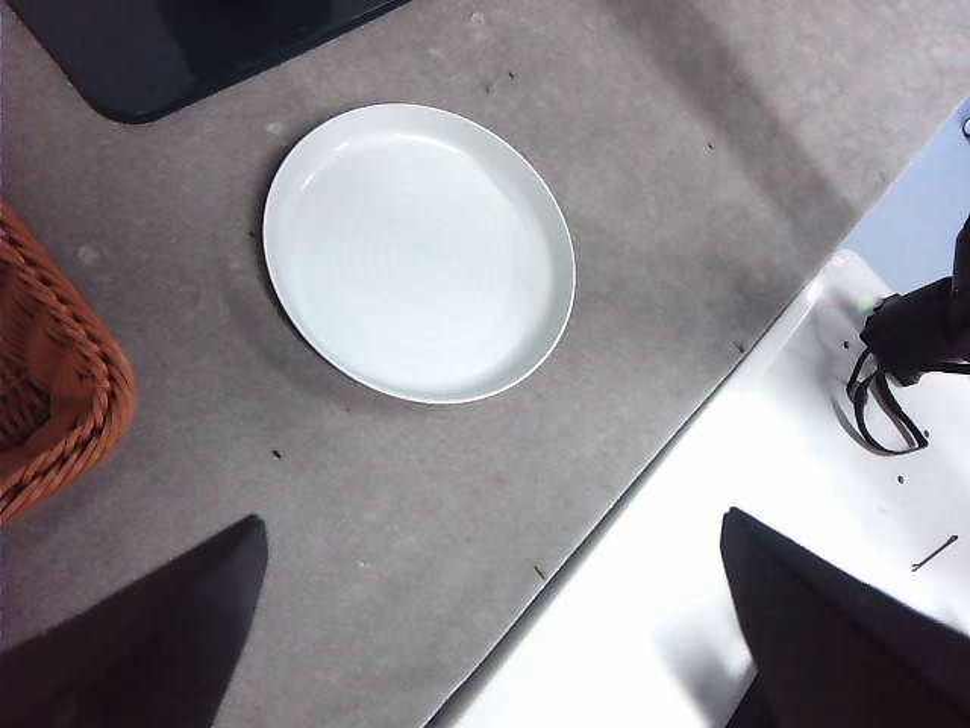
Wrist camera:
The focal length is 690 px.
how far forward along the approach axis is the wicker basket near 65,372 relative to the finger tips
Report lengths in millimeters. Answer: 168 mm
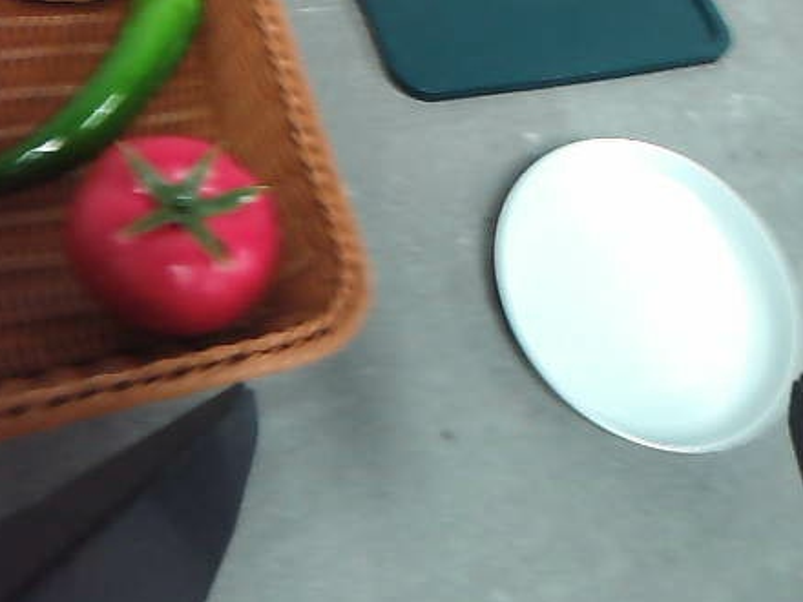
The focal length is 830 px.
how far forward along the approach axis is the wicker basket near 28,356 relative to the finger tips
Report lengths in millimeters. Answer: 189 mm
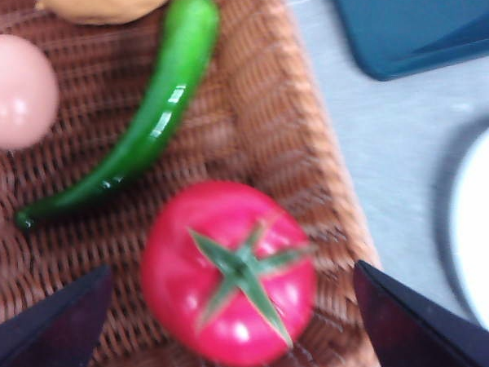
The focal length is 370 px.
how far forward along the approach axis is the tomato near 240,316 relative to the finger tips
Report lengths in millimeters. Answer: 17 mm
